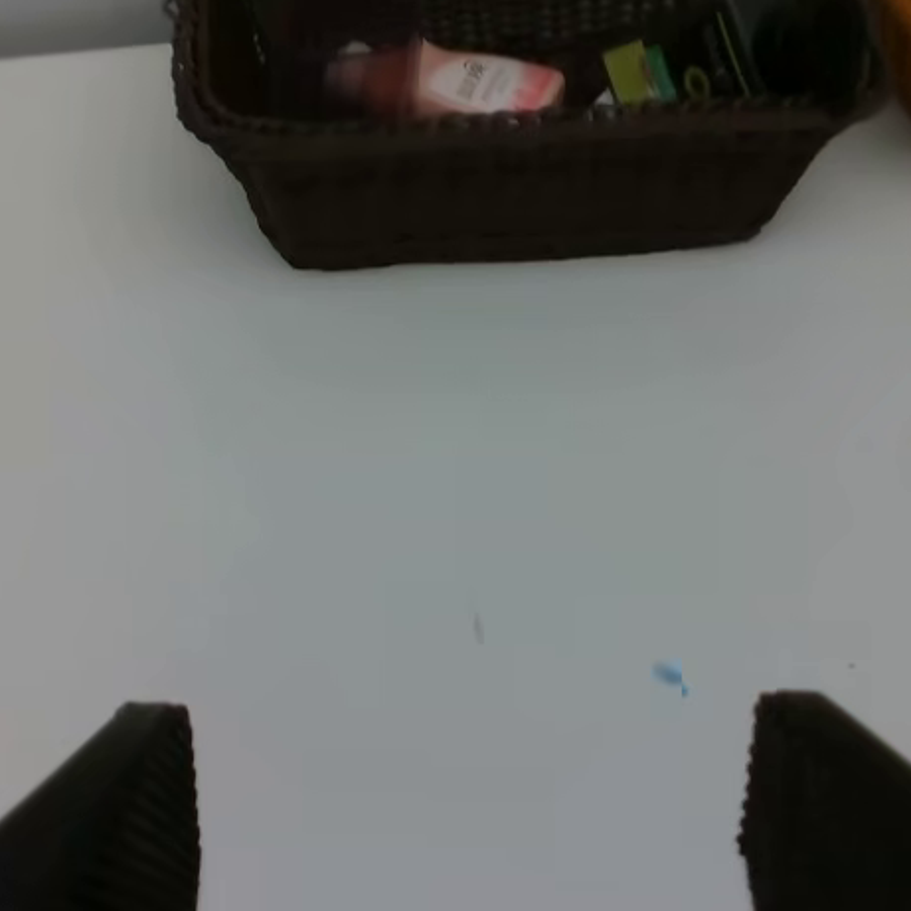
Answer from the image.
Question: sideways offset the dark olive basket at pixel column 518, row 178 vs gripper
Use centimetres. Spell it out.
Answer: three centimetres to the right

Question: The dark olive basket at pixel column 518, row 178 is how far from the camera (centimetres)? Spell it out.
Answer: fifty centimetres

